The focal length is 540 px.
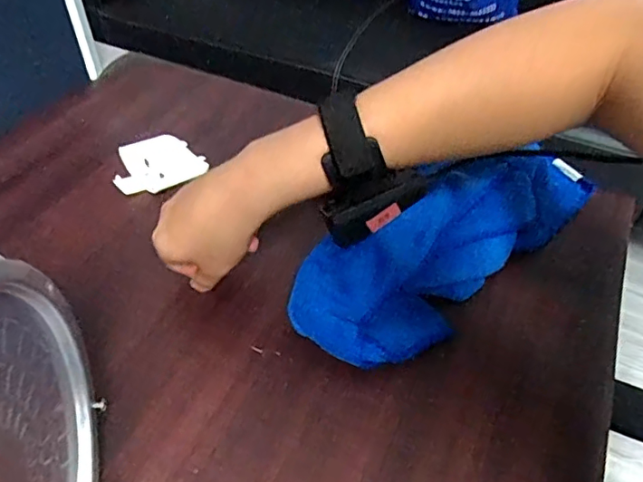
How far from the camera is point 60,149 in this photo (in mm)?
560

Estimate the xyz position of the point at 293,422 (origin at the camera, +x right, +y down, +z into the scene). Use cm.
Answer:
(-1.8, 11.7, 35.1)

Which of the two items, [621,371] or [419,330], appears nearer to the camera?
[419,330]

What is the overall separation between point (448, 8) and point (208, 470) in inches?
55.27

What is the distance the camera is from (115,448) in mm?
342

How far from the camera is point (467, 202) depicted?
1.405ft

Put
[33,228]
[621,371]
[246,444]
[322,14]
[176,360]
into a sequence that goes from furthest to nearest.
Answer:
[322,14] → [621,371] → [33,228] → [176,360] → [246,444]

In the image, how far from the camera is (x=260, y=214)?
328 mm

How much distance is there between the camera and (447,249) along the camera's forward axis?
42.2cm

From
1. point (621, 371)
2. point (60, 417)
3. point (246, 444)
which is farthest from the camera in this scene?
point (621, 371)

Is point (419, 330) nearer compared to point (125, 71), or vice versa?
point (419, 330)

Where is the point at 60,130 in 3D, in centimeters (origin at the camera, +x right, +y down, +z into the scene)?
(-27.6, -11.6, 57.5)

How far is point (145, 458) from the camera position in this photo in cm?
33.5

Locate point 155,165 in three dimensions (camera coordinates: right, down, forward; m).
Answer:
(-0.159, -0.072, 0.521)

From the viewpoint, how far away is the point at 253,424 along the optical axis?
1.146ft

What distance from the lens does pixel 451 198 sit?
0.423 m

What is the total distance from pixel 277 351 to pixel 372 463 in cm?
10.1

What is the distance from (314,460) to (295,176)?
174mm

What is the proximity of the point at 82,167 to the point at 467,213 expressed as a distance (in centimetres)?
35.9

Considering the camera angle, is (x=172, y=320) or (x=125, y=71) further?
(x=125, y=71)

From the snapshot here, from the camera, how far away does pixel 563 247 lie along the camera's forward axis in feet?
1.567

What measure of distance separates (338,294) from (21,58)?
450mm

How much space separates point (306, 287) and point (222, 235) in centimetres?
8.4
